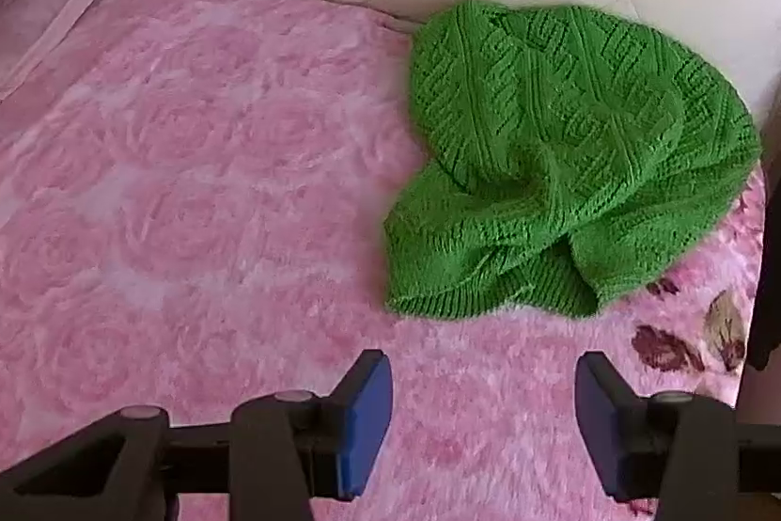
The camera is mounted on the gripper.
The real-world width of the green knitted garment at 588,146 is close to 32.0 cm.
The straight-line distance between the pink rose-patterned blanket at 160,222 and the green knitted garment at 588,146 is 41.2 cm.
